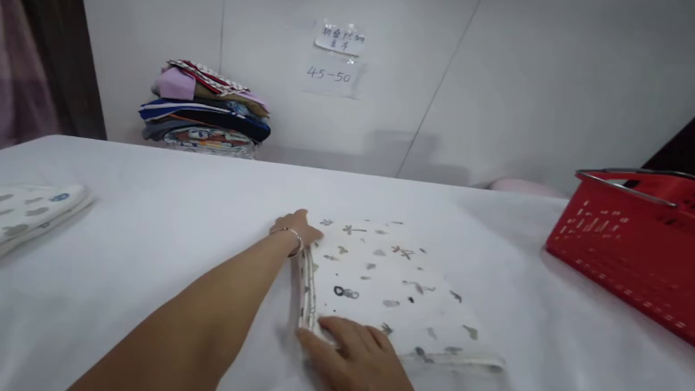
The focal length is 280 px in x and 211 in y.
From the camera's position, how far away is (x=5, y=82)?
856 millimetres

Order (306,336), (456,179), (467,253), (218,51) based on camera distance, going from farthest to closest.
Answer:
(456,179)
(218,51)
(467,253)
(306,336)

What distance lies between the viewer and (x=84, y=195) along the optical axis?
432 millimetres

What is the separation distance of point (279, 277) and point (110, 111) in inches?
50.23

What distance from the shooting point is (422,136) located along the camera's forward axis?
1554 millimetres

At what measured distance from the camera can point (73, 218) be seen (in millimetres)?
430

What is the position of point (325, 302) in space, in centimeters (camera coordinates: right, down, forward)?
(-3.4, 18.7, 39.2)

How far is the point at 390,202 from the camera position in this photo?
28.22 inches

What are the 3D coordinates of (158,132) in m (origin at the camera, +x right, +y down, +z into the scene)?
(-0.685, -0.298, 0.874)

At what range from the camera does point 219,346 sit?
22.1cm

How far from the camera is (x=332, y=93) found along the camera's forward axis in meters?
1.251

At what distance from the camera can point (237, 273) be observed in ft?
0.921

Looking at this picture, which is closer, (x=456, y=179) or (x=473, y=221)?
(x=473, y=221)

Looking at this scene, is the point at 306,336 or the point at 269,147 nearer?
the point at 306,336

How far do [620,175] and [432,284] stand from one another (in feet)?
1.713

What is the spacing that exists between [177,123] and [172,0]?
23.43 inches

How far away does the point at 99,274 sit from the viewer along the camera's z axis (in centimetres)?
34.9

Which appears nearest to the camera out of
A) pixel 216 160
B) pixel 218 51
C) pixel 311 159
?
pixel 216 160

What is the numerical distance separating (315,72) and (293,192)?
0.870 metres

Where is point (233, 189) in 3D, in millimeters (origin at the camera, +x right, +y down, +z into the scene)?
(-266, -16, 606)

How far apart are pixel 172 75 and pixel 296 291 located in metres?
0.994

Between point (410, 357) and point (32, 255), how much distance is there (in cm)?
54.7

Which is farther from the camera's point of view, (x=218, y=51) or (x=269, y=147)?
(x=269, y=147)
